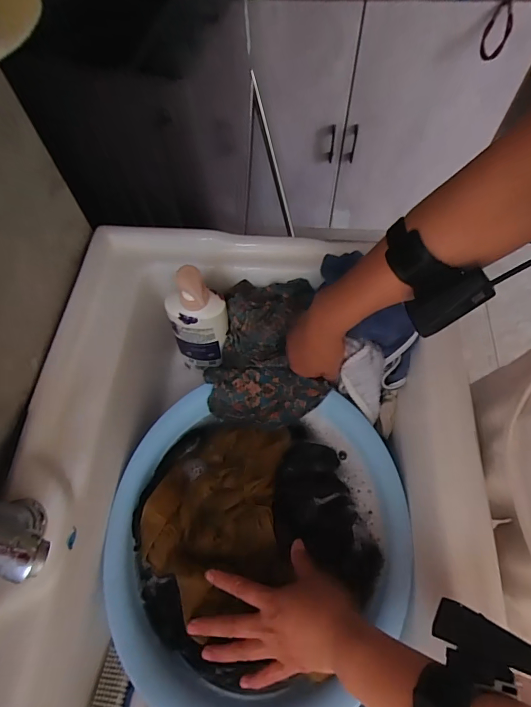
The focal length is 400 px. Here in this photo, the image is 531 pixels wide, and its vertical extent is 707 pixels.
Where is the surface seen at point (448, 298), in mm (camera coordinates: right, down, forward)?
(160, -48, 350)

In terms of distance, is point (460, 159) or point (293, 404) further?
point (460, 159)

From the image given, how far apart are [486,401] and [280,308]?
28.3 cm

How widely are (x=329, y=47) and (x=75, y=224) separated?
0.841m

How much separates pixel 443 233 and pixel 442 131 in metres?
1.158

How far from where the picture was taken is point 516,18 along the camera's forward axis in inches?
35.53

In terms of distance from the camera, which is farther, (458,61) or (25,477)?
(458,61)

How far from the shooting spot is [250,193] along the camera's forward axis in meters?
1.351

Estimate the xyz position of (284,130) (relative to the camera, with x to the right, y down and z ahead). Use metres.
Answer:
(0.056, -0.649, 1.166)

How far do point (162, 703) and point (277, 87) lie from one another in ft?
4.061

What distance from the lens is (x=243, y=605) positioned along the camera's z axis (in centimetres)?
42.6

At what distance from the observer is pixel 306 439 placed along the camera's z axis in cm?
54.4

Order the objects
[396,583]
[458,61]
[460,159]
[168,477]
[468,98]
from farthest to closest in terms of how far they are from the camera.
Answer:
[460,159] → [468,98] → [458,61] → [168,477] → [396,583]

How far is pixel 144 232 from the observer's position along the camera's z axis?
574mm

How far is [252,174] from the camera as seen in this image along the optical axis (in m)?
1.290

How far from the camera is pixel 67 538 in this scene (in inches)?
16.13

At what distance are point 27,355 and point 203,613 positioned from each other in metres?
0.352

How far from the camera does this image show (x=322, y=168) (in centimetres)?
130.7

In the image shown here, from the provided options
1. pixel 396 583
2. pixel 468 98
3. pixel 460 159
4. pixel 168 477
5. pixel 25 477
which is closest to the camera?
pixel 25 477

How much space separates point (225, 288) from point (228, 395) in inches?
6.21

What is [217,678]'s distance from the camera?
1.415 feet

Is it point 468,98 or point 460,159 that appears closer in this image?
point 468,98

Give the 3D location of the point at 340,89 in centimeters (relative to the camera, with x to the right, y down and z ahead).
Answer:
(20.1, -71.1, 107.8)
